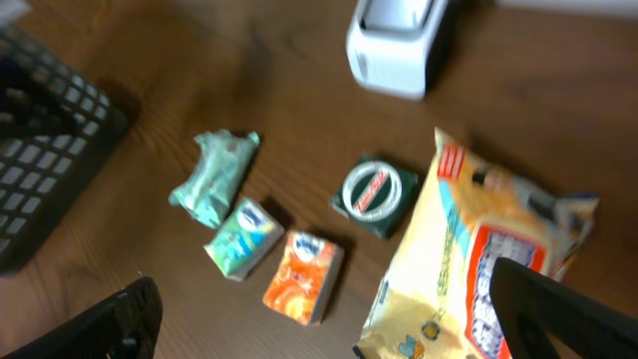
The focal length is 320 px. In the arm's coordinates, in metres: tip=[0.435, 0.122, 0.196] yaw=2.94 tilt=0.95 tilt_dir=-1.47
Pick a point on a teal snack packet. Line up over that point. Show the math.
Teal snack packet: at (204, 194)
Spot straight below the gripper: (403, 322)
Error right in the picture ≈ -0.211 m
Error up in the picture ≈ 0.138 m
Picture right, in the arm's axes = (cos(yaw), sin(yaw)) = (cos(2.94), sin(2.94)) = (-0.980, 0.200)
Picture up, in the arm's axes = (-sin(yaw), cos(yaw)) = (-0.200, -0.980)
Move = error right × picture right + error up × picture up = -0.211 × (-0.980, 0.200) + 0.138 × (-0.200, -0.980) = (0.179, -0.177) m
New position = tip + move = (0.435, 0.122) + (0.179, -0.177) = (0.614, -0.055) m
Distance to move = √(0.179² + (-0.177)²) = 0.252 m
Lined up already (within 0.02 m)? 0.252 ≥ 0.02, so no
